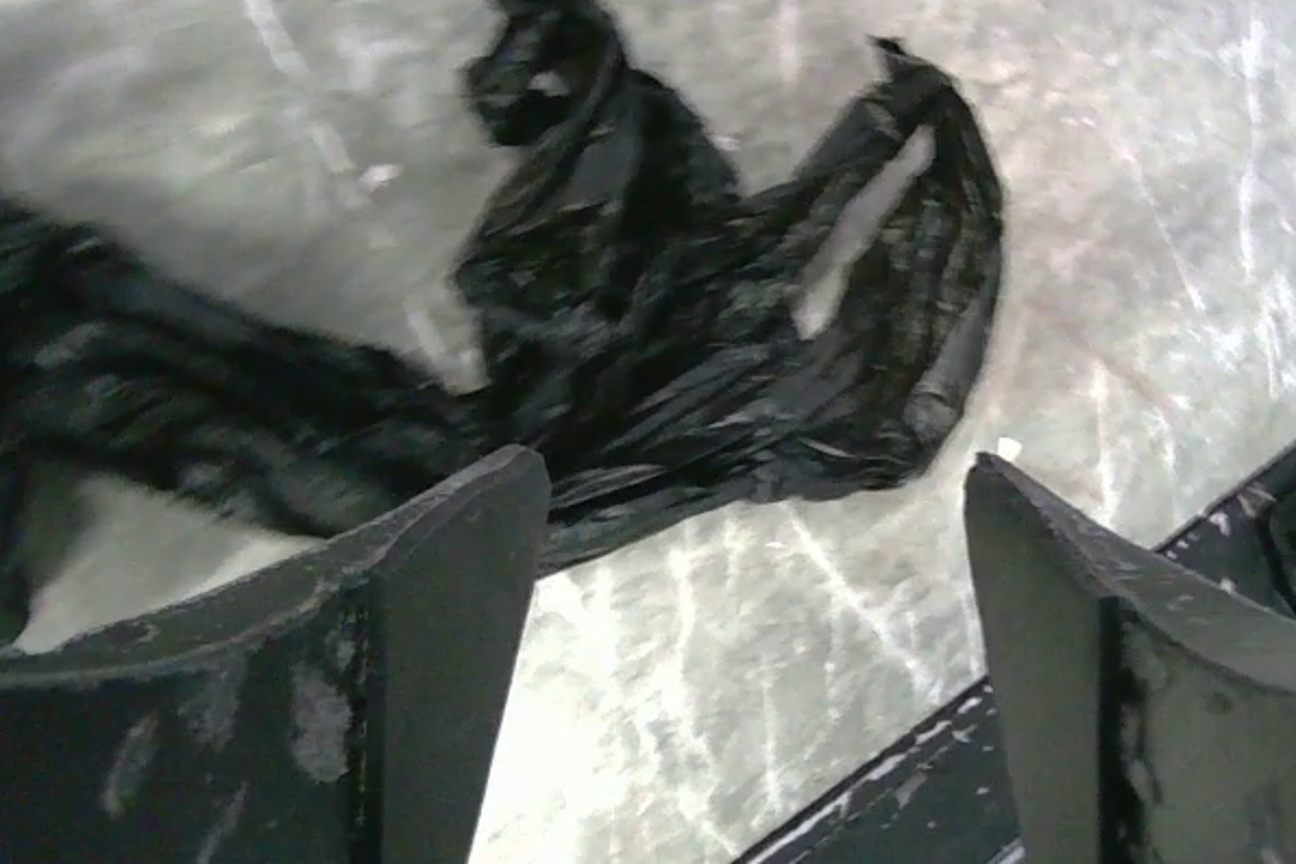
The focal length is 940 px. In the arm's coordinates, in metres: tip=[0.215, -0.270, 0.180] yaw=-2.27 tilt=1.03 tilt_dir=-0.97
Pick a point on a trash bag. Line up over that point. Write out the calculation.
Trash bag: at (51, 355)
Spot straight below the gripper: (595, 452)
Gap right in the image ≈ -0.127 m
Gap up in the image ≈ 0.022 m
Image right, in the arm's axes = (cos(yaw), sin(yaw)) = (cos(-2.27), sin(-2.27)) = (-0.644, -0.765)
Image up, in the arm's axes = (-sin(yaw), cos(yaw)) = (0.765, -0.644)
Move = gap right × image right + gap up × image up = -0.127 × (-0.644, -0.765) + 0.022 × (0.765, -0.644) = (0.099, 0.083) m
New position = tip + move = (0.215, -0.270) + (0.099, 0.083) = (0.314, -0.187) m
Distance to move = √(0.099² + 0.083²) = 0.129 m
Lined up to begin with (within 0.02 m)? 0.129 ≥ 0.02, so no
